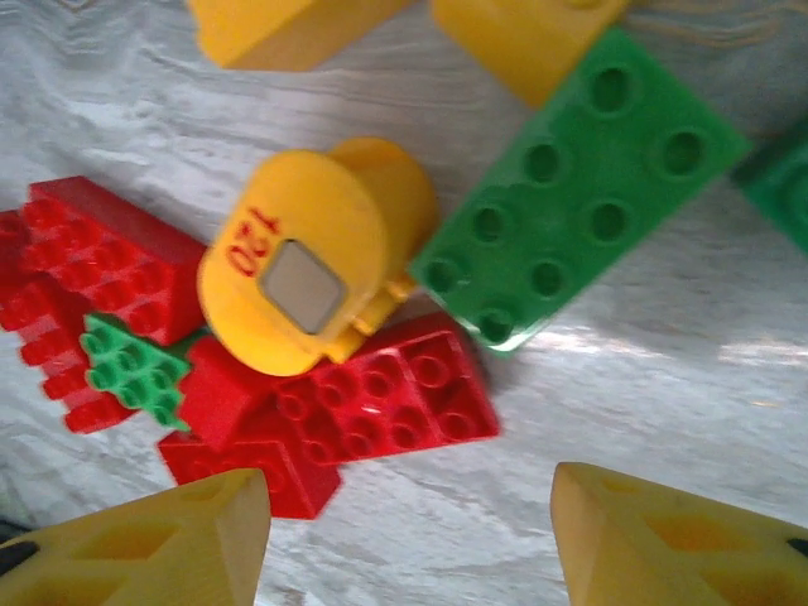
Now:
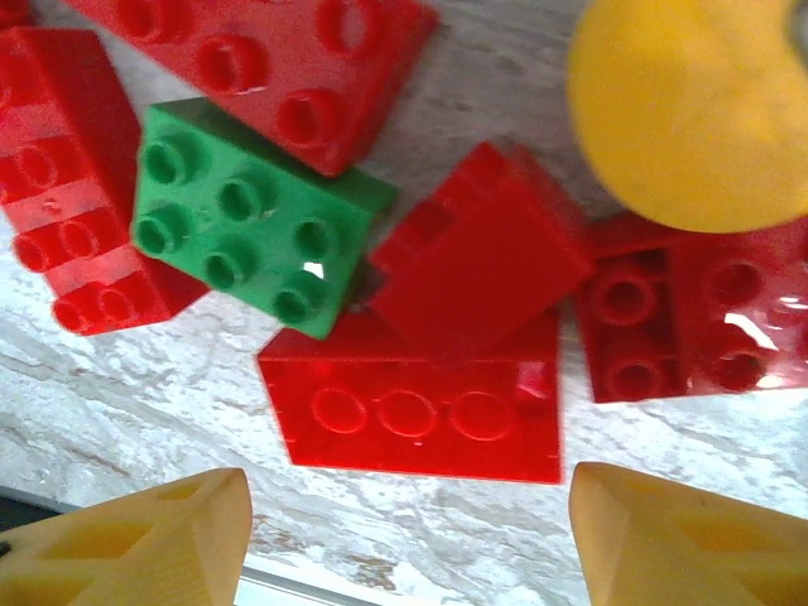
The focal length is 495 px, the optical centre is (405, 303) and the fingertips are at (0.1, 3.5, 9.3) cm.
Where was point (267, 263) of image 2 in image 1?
[148, 392]
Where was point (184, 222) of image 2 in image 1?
[111, 372]
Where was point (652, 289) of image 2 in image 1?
[302, 401]
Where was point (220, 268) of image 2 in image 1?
[126, 396]
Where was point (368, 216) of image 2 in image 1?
[183, 364]
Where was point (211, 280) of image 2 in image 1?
[125, 402]
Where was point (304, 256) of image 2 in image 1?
[159, 389]
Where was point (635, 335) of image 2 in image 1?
[305, 425]
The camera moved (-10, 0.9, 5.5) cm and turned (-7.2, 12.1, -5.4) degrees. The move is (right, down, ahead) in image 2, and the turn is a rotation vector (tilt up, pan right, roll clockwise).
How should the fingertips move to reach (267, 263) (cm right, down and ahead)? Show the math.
In image 1: (148, 392)
Lens distortion: small
With the camera's turn undone = (148, 392) rotated by (7.2, -12.1, 5.4) degrees = (-5, 304)
Disparity in x = -5 - 267 = -272 px
Pixels from centre = -5 - 405 = -410 px
Depth = (focal length * move right - pixels from centre * move ahead) / disparity = (495 * (-10) - (-410) * 5.5) / (-272) = (-4950 - (-2255)) / (-272) = -2695 / (-272) = 9.9 cm
Right of the camera = (x - centre x) * depth / focal length = (267 - 405) * 9.9 / 495 = -2.8 cm
Down from the camera = (y - centre y) * depth / focal length = (263 - 303) * 9.9 / 495 = -0.8 cm
Offset = (right, down, depth) - fingertips = (-2.8, -0.8, 9.9) - (0.1, 3.5, 9.3) = (-2.9, -4.3, 0.6) cm
Between the fingers? no
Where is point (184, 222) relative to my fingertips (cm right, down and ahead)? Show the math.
In image 1: (111, 372)
Lens distortion: small
With the camera's turn undone = (111, 372) rotated by (7.2, -12.1, 5.4) degrees = (-54, 278)
Disparity in x = -54 - 184 = -238 px
Pixels from centre = -54 - 405 = -459 px
Depth = (focal length * move right - pixels from centre * move ahead) / disparity = (495 * (-10) - (-459) * 5.5) / (-238) = (-4950 - (-2524.5)) / (-238) = -2425.5 / (-238) = 10.2 cm
Right of the camera = (x - centre x) * depth / focal length = (184 - 405) * 10.2 / 495 = -4.6 cm
Down from the camera = (y - centre y) * depth / focal length = (222 - 303) * 10.2 / 495 = -1.7 cm
Offset = (right, down, depth) - fingertips = (-4.6, -1.7, 10.2) - (0.1, 3.5, 9.3) = (-4.7, -5.2, 0.9) cm
Between the fingers? no
